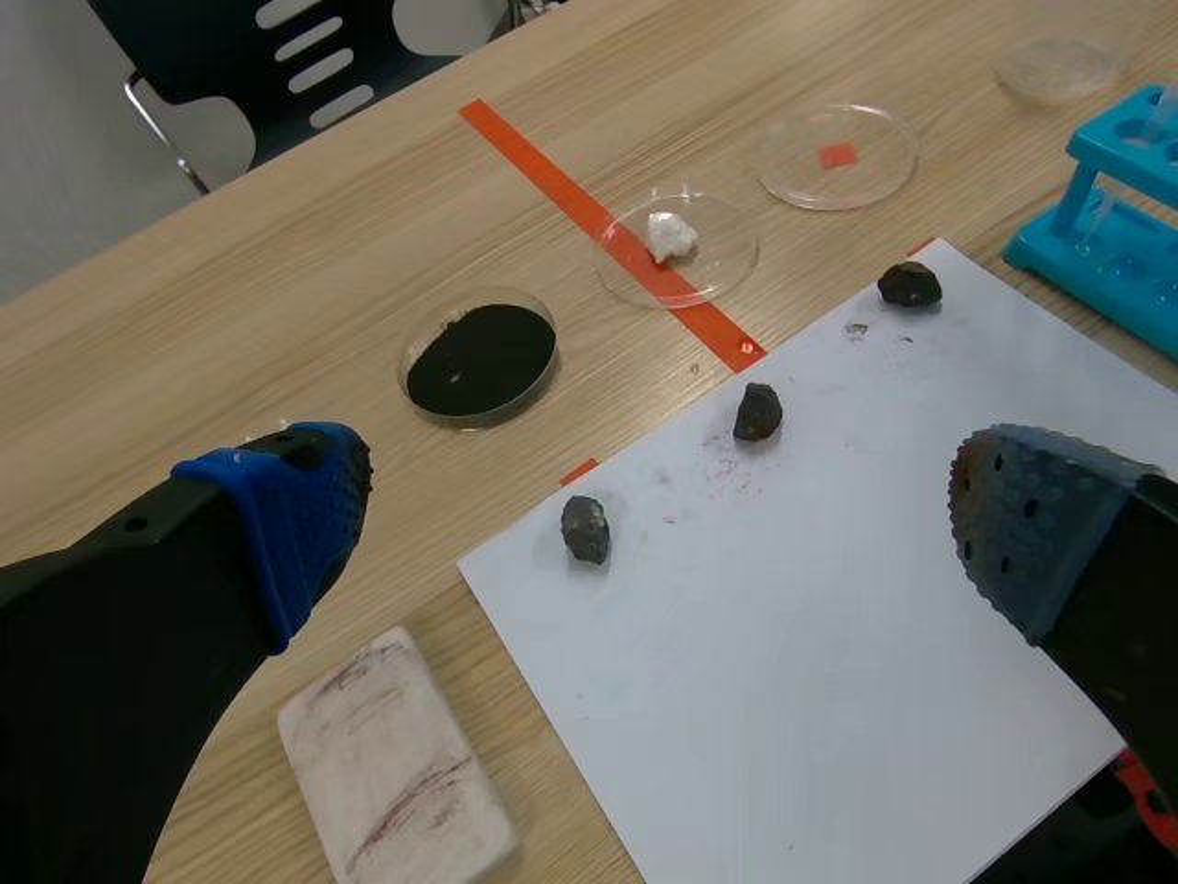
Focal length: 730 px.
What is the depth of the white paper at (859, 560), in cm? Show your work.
Physical span ≈ 21.0 cm
Edge pixels: (739, 378), (1033, 824)
Apparent span = sqrt((1033 - 739)^2 + (824 - 378)^2) = 534 px
Distance = focal length * physical span / apparent span = 730 * 21.0 / 534 = 28.7 cm
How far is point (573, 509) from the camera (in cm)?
31.1
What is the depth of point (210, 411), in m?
0.407
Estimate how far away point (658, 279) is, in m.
0.398
